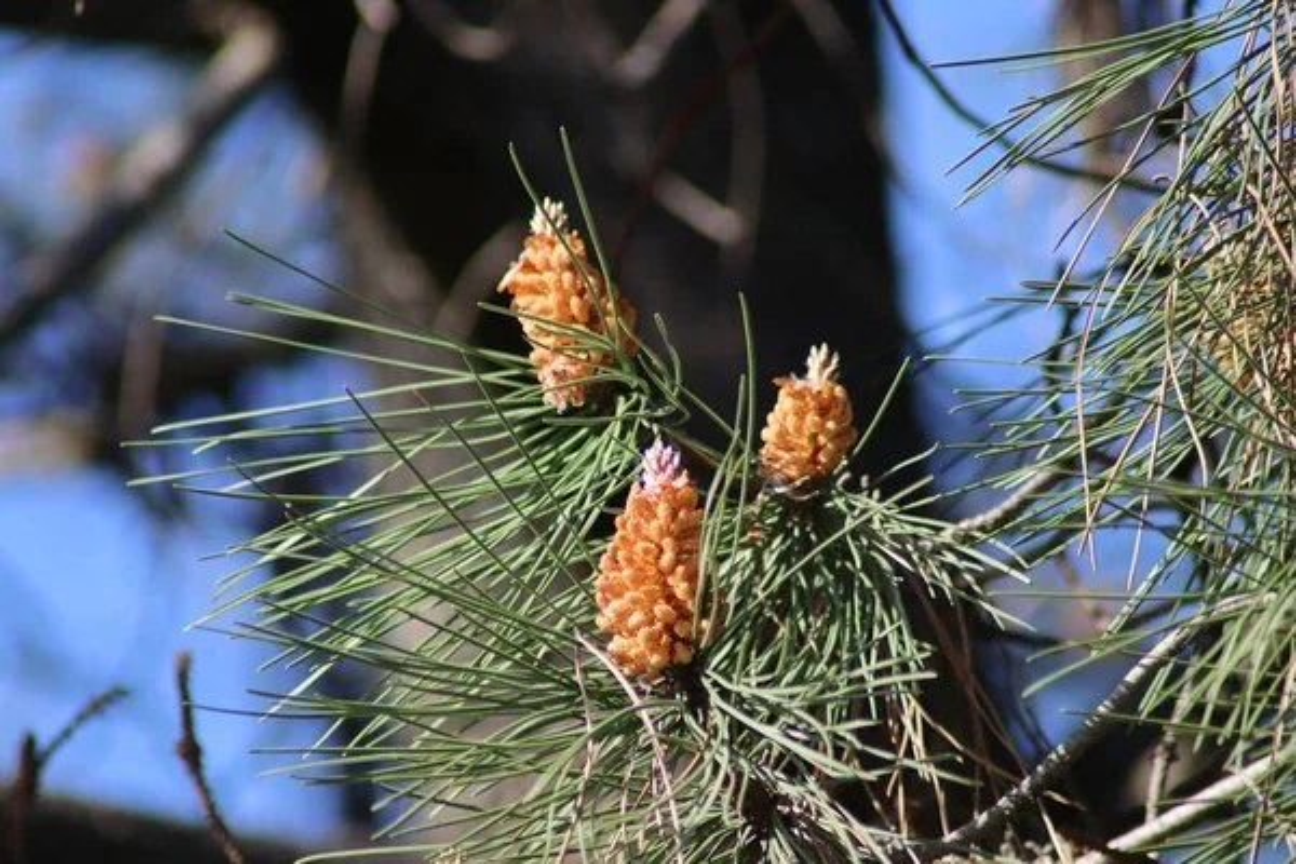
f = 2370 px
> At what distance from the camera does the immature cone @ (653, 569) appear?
approx. 53.9 cm
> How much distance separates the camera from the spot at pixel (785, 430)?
approx. 58.5 cm
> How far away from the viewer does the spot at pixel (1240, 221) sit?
approx. 56.0 cm
